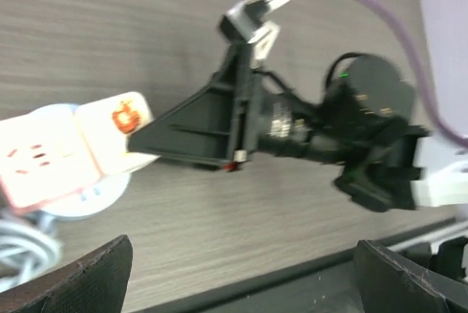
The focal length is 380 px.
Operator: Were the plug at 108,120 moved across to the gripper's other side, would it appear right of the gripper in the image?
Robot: yes
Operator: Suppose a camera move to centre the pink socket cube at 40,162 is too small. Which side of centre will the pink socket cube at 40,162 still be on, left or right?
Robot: left
